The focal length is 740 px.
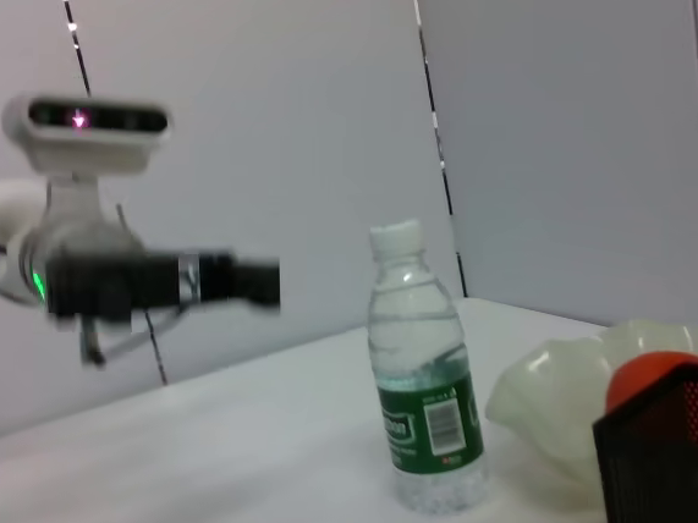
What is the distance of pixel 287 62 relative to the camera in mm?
879

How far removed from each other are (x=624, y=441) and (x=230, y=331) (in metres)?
0.666

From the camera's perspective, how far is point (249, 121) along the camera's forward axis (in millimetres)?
872

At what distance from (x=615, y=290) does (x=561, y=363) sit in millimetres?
230

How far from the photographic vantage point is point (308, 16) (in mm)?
880

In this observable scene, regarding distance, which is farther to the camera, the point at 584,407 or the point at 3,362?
the point at 3,362

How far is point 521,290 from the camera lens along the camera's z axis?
2.861ft

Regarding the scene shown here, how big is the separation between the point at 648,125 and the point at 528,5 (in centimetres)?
18.6

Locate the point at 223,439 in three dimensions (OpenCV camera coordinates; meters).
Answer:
(-0.111, 0.157, 0.652)

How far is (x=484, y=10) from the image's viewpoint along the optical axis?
0.805m

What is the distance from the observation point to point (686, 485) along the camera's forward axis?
262 millimetres

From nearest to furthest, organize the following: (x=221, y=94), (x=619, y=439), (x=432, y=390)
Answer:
(x=619, y=439) → (x=432, y=390) → (x=221, y=94)

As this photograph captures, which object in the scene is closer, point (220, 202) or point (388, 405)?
point (388, 405)

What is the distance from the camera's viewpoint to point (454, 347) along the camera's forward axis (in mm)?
441

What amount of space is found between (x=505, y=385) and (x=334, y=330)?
1.492ft

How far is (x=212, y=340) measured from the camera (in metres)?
0.889

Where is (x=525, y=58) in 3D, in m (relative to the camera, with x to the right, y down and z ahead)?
(0.180, -0.208, 0.764)
